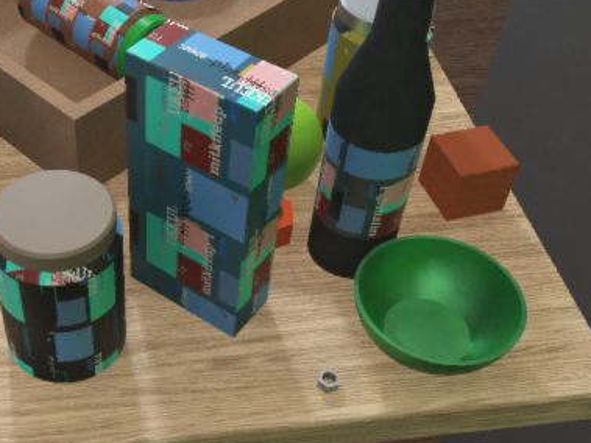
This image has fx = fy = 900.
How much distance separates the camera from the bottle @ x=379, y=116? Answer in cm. 53.8 centimetres
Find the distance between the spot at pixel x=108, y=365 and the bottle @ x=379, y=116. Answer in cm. 22.4 centimetres
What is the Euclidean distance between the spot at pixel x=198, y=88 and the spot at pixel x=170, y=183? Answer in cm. 7.9 centimetres
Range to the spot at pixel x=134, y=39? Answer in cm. 71.0 centimetres
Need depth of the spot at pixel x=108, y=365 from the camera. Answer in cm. 54.9 centimetres
